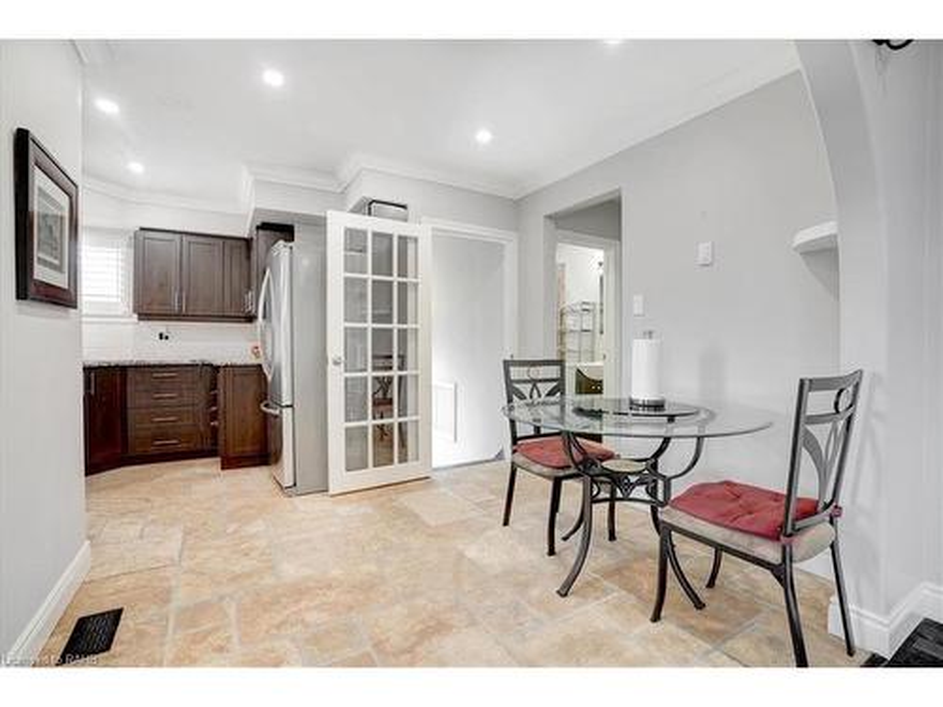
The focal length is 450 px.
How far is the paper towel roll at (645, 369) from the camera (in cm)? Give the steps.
Endpoints: (648, 332), (654, 406)
True size ~ 33.9 cm
Size in the image = sqrt((654 - 648)**2 + (406 - 332)**2) = 74 px
Depth = focal length * true size / size in the image = 450 * 33.9 / 74 = 206.1 cm
